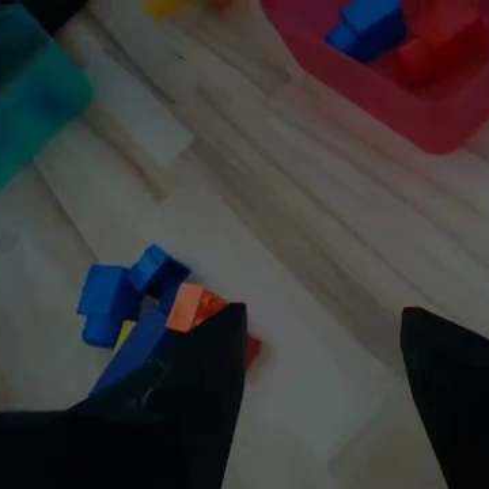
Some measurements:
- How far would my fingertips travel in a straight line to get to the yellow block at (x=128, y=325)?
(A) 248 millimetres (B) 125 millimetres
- A
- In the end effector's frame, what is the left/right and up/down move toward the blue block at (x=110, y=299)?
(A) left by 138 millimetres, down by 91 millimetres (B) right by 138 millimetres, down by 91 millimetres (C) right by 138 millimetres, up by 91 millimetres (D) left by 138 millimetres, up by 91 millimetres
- A
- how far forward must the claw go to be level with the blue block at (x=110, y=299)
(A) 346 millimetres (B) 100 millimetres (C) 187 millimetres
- C
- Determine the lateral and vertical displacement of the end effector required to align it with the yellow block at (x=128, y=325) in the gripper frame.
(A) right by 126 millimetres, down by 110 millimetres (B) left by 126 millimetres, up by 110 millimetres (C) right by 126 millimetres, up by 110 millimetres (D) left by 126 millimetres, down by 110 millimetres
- D
